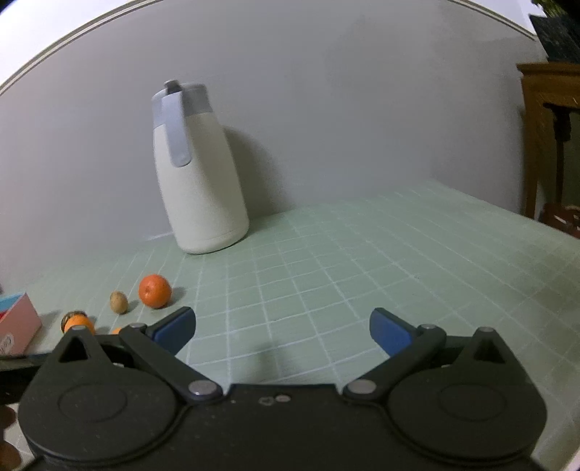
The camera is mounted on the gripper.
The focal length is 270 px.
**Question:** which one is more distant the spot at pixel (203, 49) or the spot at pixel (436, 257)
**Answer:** I'd go with the spot at pixel (203, 49).

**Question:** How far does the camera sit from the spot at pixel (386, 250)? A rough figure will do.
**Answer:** It's about 30 centimeters away.

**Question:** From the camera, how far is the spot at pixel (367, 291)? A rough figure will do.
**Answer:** Around 24 centimeters.

